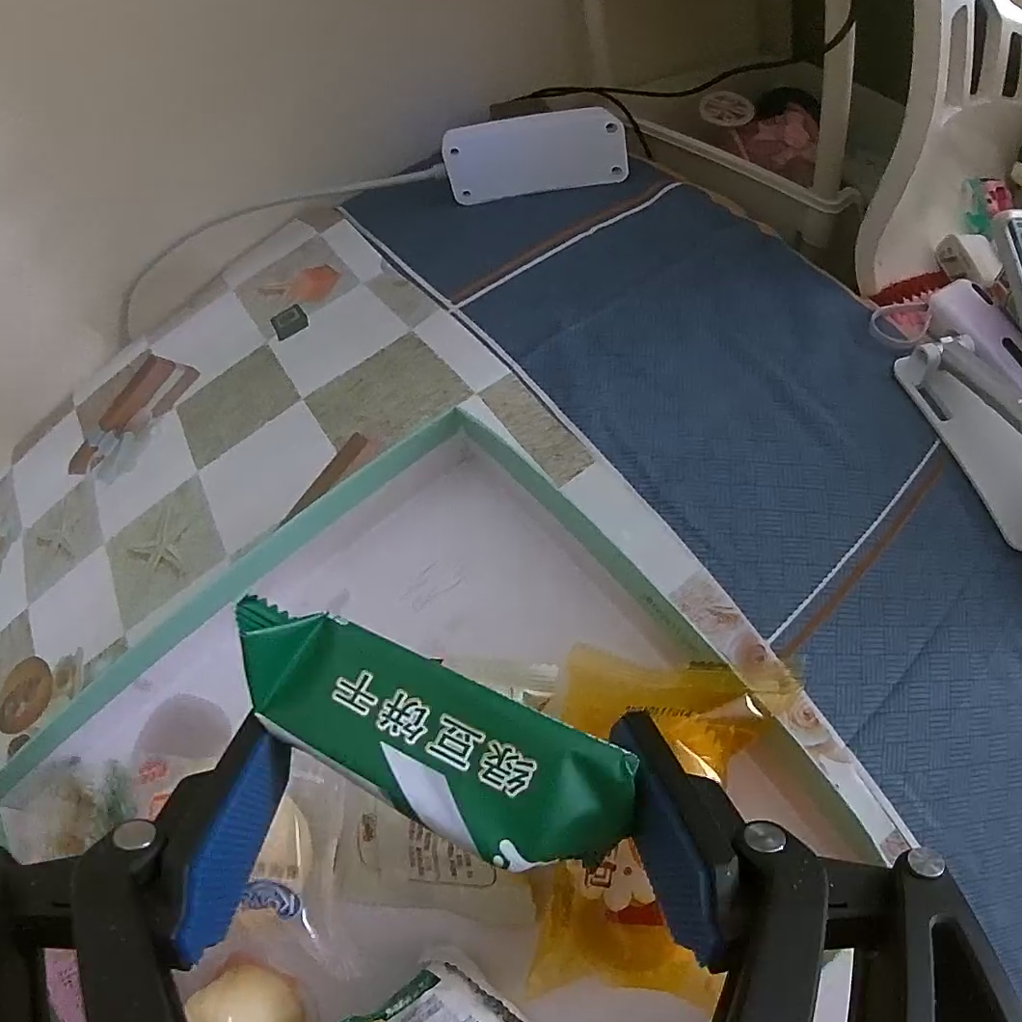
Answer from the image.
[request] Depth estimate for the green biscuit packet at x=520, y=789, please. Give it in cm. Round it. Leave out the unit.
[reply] 9
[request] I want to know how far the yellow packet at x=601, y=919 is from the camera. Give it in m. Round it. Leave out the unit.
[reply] 0.13
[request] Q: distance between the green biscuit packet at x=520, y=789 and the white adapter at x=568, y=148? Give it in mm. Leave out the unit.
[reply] 374
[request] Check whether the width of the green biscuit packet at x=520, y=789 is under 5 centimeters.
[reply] Yes
